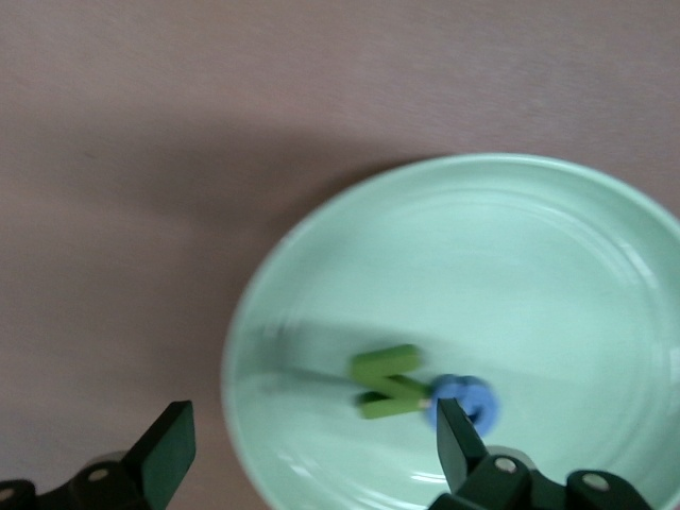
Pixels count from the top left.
### To reach the plate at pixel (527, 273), how far do I go left or right, up or down, forward or back?
8.8 cm right; 5.2 cm up; 1.2 cm forward

